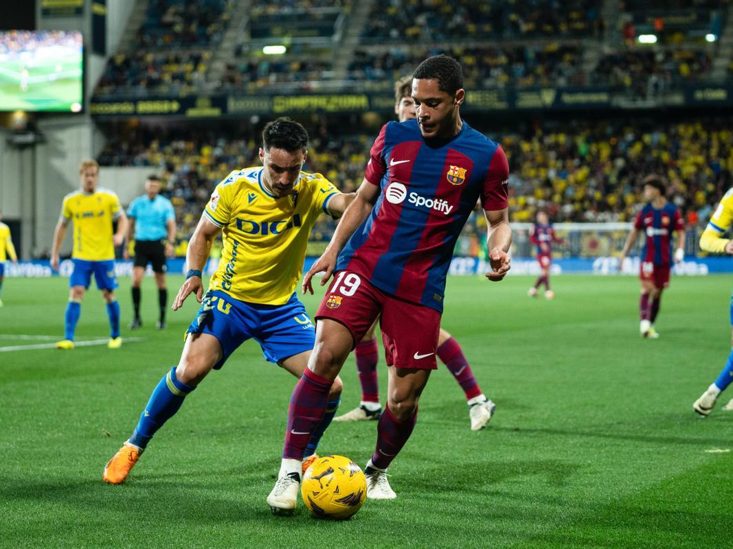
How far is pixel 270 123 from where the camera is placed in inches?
220

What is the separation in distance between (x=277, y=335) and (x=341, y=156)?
3818cm

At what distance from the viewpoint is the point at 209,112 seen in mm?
42485

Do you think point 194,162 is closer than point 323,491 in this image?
No

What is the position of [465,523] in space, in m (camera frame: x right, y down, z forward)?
(0.45, 1.15, 4.63)

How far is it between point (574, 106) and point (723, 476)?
1371 inches

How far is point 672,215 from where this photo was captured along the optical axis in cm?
1518

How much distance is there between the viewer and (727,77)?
38467 millimetres

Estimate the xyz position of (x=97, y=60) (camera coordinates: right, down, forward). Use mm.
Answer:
(-12031, -9561, 45060)

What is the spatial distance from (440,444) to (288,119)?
2.44 meters

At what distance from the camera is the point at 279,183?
545cm

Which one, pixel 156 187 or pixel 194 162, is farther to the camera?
pixel 194 162

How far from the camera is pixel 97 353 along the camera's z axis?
12.0 m

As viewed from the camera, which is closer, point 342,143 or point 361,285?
point 361,285

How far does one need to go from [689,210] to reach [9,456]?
33991 mm

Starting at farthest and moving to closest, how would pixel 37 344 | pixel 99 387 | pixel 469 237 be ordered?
pixel 469 237 > pixel 37 344 > pixel 99 387

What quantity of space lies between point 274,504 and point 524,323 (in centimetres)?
1258

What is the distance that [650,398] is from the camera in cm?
879

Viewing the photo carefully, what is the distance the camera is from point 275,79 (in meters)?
43.5

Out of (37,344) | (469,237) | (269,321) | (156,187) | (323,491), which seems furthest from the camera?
(469,237)

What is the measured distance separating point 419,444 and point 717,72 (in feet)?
121

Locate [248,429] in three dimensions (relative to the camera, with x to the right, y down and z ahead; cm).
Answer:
(-84, 110, 714)

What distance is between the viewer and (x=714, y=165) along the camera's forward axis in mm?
38312
